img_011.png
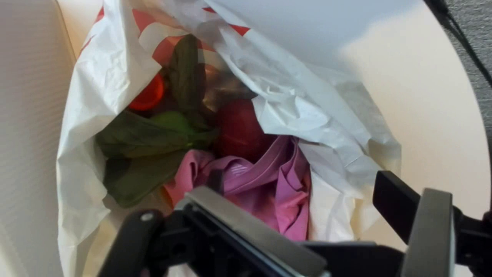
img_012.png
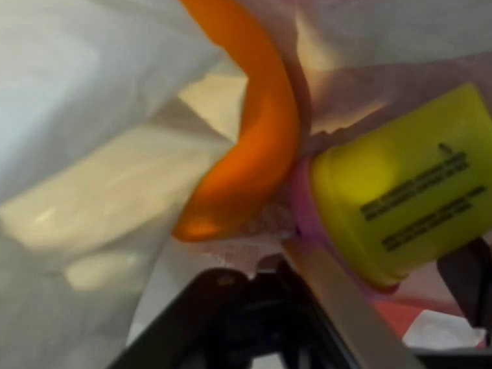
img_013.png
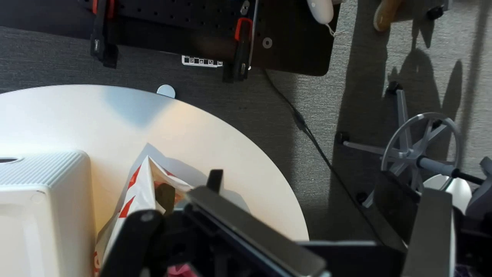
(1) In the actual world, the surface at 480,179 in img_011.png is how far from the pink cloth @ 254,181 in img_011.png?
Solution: 300 mm
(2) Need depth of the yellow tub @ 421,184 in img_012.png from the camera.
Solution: 120 mm
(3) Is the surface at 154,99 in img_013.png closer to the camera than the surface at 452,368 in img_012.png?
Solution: no
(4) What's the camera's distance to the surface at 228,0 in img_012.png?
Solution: 137 mm
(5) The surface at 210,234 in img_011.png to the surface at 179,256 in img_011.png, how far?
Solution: 23 mm
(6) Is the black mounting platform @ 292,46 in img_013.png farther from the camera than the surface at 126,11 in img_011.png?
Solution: yes
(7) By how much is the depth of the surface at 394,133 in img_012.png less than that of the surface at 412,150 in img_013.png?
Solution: 1299 mm
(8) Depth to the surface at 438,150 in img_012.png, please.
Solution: 118 mm
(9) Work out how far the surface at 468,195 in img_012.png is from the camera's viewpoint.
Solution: 119 mm
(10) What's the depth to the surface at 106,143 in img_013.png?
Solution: 553 mm
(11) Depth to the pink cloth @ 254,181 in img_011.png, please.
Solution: 290 mm
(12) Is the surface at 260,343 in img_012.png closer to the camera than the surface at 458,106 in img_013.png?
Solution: yes
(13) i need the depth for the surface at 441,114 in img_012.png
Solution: 120 mm
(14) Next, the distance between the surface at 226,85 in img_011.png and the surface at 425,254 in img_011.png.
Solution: 285 mm
